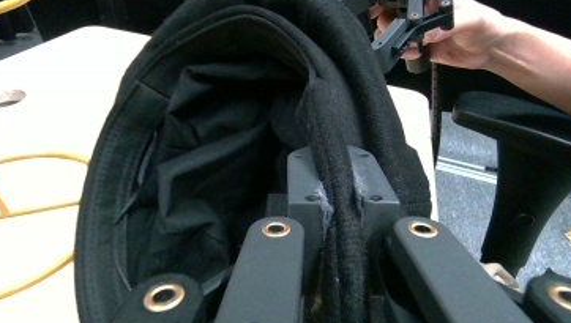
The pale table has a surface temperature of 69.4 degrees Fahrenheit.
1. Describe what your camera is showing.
A gripper pinches the edge of an open black fabric item by a pale table with yellow curved lines on it, while a person's hand holds a black device near a black armrest and a grey carpet.
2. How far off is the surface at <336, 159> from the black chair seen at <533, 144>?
40.2 centimetres
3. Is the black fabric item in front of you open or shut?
Open
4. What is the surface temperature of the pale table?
The pale table's surface temperature is 69.4 degrees Fahrenheit.
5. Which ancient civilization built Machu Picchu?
Machu Picchu was built by the Inca civilization in the 15th century.
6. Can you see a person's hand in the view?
Yes, a person's hand is visible at the upper right.
